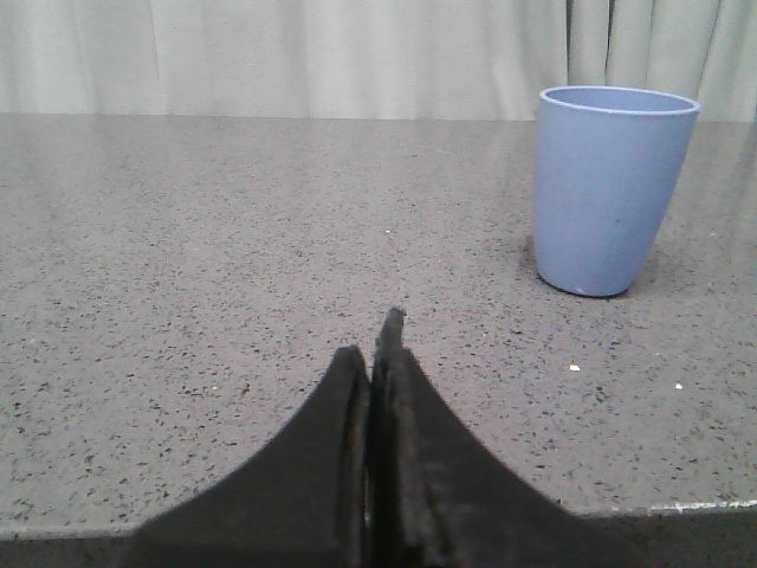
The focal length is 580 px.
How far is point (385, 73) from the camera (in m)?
0.76
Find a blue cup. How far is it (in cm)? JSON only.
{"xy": [612, 187], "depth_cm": 29.1}
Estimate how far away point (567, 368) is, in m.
0.27
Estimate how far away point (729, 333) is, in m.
0.30
